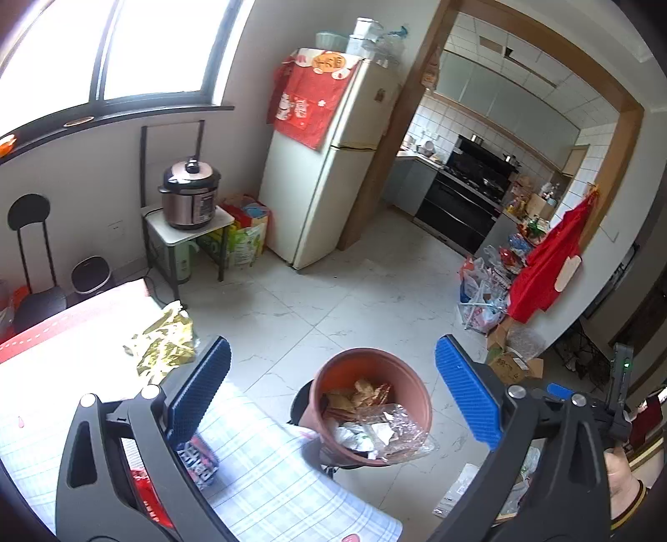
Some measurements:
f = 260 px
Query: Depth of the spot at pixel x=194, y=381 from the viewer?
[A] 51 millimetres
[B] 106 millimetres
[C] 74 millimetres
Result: [C]
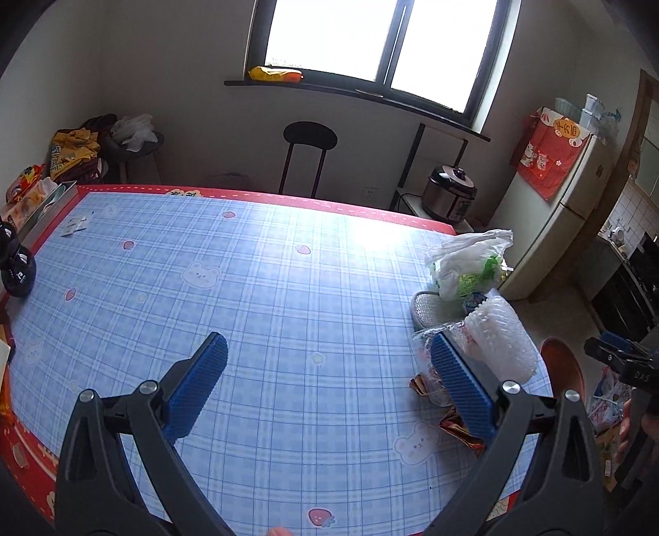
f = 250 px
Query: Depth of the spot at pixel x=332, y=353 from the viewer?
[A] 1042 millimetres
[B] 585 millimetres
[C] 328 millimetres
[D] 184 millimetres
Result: [C]
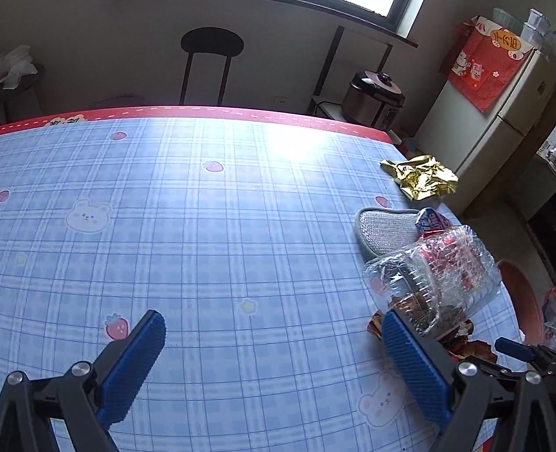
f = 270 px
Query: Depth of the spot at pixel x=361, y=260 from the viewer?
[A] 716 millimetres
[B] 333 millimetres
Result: [B]
